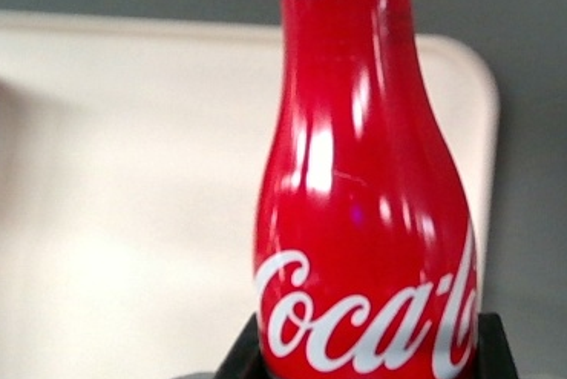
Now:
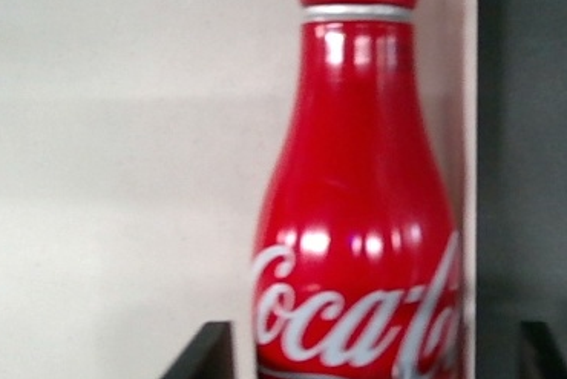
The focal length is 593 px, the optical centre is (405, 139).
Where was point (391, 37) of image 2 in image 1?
moved
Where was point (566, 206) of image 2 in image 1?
[548, 254]
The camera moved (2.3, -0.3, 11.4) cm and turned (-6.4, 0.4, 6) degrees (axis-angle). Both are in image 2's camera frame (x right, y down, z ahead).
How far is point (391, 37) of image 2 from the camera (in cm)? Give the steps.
In image 1: it moved, so can't triangulate
Depth ~ 13.7 cm
